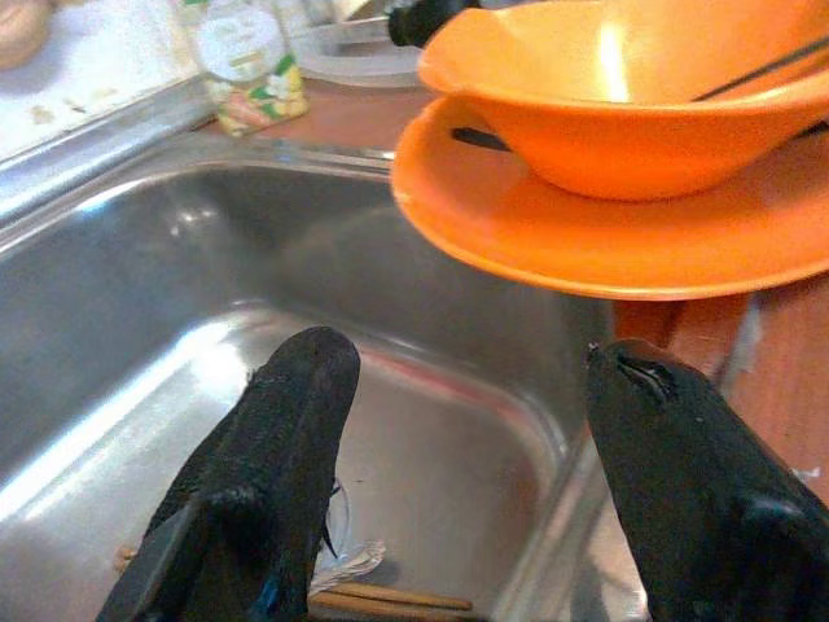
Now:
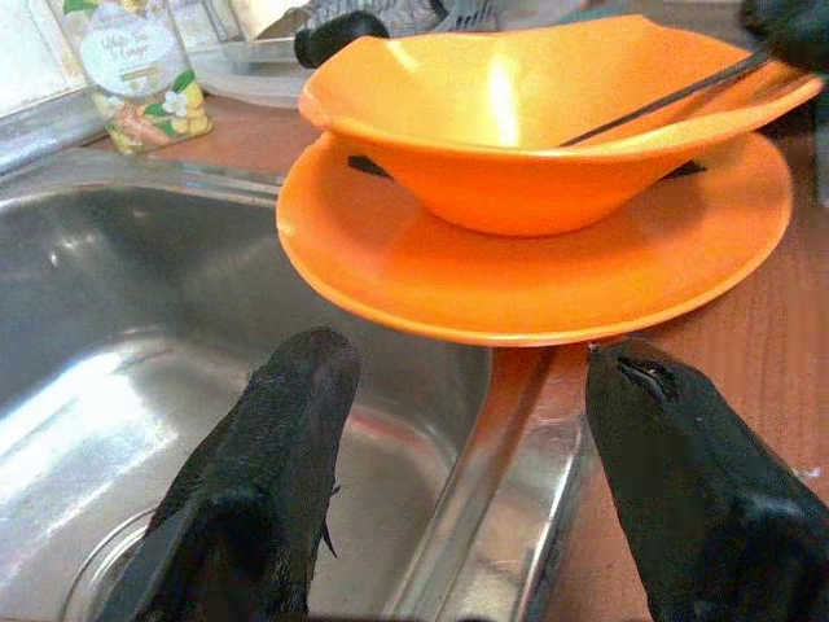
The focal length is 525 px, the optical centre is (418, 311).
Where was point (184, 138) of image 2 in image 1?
[284, 119]
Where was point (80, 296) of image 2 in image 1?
[194, 268]
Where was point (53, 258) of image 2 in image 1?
[174, 232]
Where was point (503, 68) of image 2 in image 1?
[613, 31]
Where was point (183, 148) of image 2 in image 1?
[284, 128]
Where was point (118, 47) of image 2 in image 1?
[229, 34]
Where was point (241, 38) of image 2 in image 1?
[332, 21]
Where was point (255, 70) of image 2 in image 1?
[345, 51]
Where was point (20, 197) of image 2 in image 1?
[146, 178]
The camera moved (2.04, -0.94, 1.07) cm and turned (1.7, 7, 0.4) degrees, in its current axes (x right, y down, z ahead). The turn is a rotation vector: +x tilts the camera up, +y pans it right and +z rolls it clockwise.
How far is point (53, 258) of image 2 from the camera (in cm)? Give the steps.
Same point in image 1: (174, 232)
Lens distortion: small
Corrected for the turn = (174, 232) rotated by (-1.7, -7, -0.4) degrees = (92, 245)
Parallax in x = 92 - 53 = 39 px
Pixels from centre = 92 - 418 = -326 px
Depth = (focal length * move right - pixels from centre * move ahead) / parallax = (525 * 2.04 - (-326) * 1.07) / 39 = (1071 - (-348.82)) / 39 = 1419.82 / 39 = 36.4 cm
